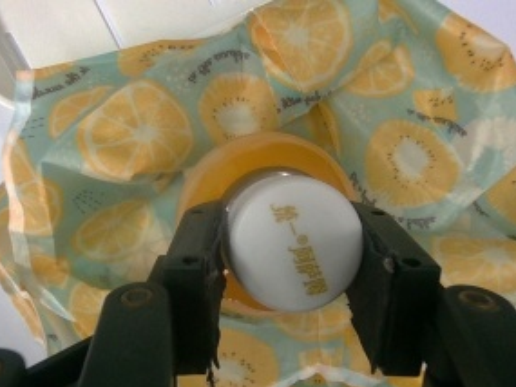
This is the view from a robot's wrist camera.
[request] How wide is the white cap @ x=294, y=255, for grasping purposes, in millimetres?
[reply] 31 mm
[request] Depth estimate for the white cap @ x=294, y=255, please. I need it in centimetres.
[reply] 9.2 cm
